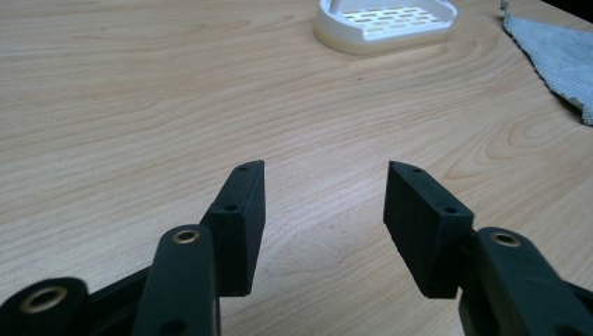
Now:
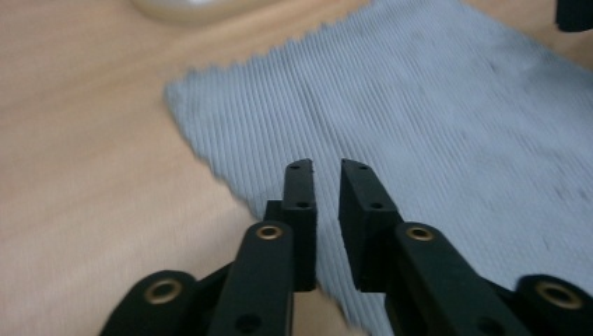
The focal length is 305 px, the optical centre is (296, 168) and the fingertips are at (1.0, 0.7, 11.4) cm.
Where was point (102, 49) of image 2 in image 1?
[306, 61]
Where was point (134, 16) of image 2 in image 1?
[321, 45]
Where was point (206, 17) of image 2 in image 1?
[368, 51]
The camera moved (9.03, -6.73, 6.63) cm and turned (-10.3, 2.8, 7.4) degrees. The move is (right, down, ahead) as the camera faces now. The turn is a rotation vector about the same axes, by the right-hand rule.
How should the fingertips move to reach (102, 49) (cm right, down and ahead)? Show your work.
In image 1: (306, 61)
Lens distortion: small
With the camera's turn undone = (306, 61) rotated by (10.3, -2.8, -7.4) degrees = (272, -5)
Disparity in x = 272 - 102 = 170 px
Pixels from centre = 272 - 296 = -24 px
Depth = (focal length * move right - pixels from centre * move ahead) / disparity = (305 * 9.03 - (-24) * 6.63) / 170 = (2754.15 - (-159.12)) / 170 = 2913.27 / 170 = 17.1 cm
Right of the camera = (x - centre x) * depth / focal length = (102 - 296) * 17.1 / 305 = -10.9 cm
Down from the camera = (y - centre y) * depth / focal length = (49 - 168) * 17.1 / 305 = -6.7 cm
From the fingertips = (right, down, depth) - fingertips = (-10.9, -6.7, 17.1) - (1.0, 0.7, 11.4) = (-11.9, -7.4, 5.7) cm
Between the fingers? no
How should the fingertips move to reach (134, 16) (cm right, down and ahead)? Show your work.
In image 1: (321, 45)
Lens distortion: small
With the camera's turn undone = (321, 45) rotated by (10.3, -2.8, -7.4) degrees = (286, -26)
Disparity in x = 286 - 134 = 152 px
Pixels from centre = 286 - 296 = -10 px
Depth = (focal length * move right - pixels from centre * move ahead) / disparity = (305 * 9.03 - (-10) * 6.63) / 152 = (2754.15 - (-66.3)) / 152 = 2820.45 / 152 = 18.6 cm
Right of the camera ≈ -10.0 cm
Down from the camera ≈ -9.4 cm
From the fingertips = (right, down, depth) - fingertips = (-10.0, -9.4, 18.6) - (1.0, 0.7, 11.4) = (-11.0, -10.1, 7.2) cm
Between the fingers? no
